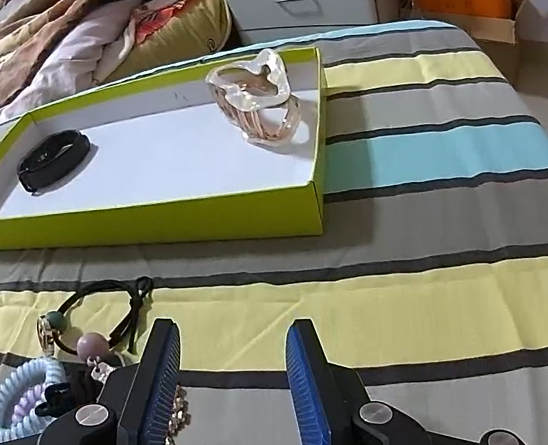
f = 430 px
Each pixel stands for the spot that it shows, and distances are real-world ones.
**Report the point-to-point distance between the spot at pixel [271, 322] and the spot at pixel [287, 118].**
approx. 12.9 centimeters

**Give me the depth of the spot at pixel [260, 320].**
approx. 18.5 centimeters

**Compute the depth of the spot at pixel [271, 322] in camera coordinates.**
approx. 18.3 centimeters

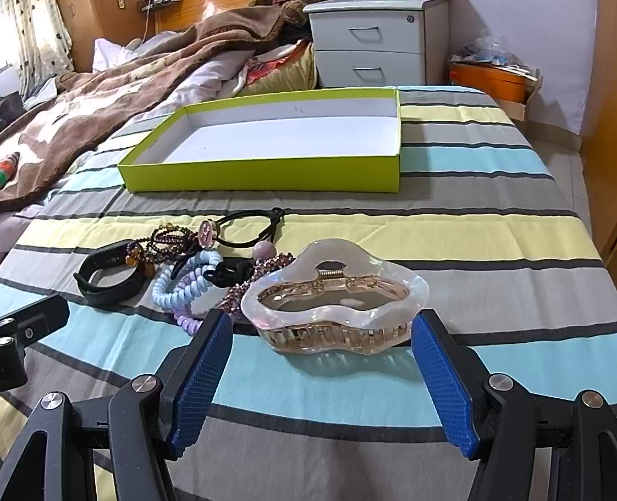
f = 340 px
**Report the point-to-point distance between the spot at pixel [87, 285] and the spot at pixel [179, 75].**
approx. 79.2 centimeters

**Give me the depth of the spot at pixel [87, 285].**
approx. 21.4 centimeters

**Compute the depth of the spot at pixel [582, 196] in camera coordinates.**
approx. 88.6 centimeters

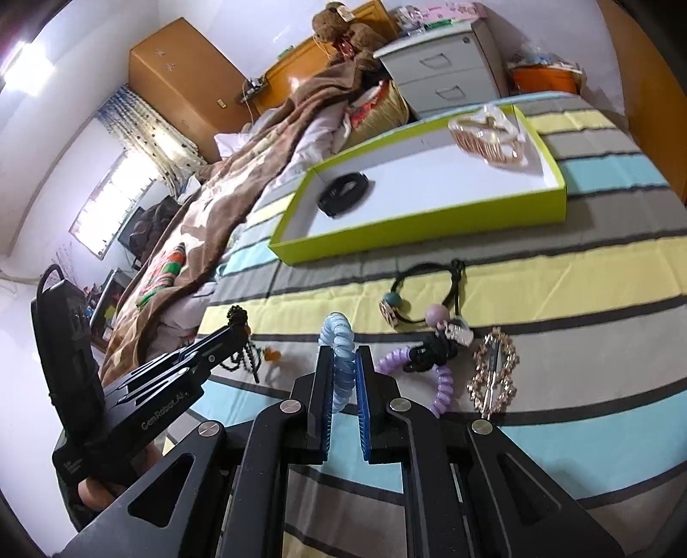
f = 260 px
**Report the point-to-point distance between the spot at pixel [244, 111] and the spot at pixel [126, 190].**
approx. 147.6 centimeters

**Give me the depth of the spot at pixel [284, 108].**
approx. 110.5 centimeters

**Compute the depth of the spot at pixel [387, 382] in camera coordinates.**
approx. 9.1 centimeters

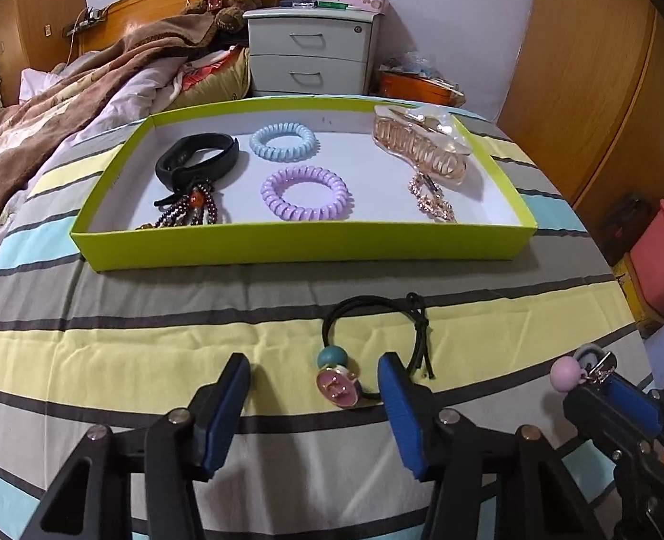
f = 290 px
**Report the point-to-point distance between the spot at pixel [270, 467] and the spot at pixel [209, 172].**
approx. 17.3 centimeters

**Give me the depth of the spot at pixel [270, 467].**
approx. 9.5 centimeters

**Compute the depth of the spot at pixel [429, 46] in camera coordinates.**
approx. 94.8 centimeters

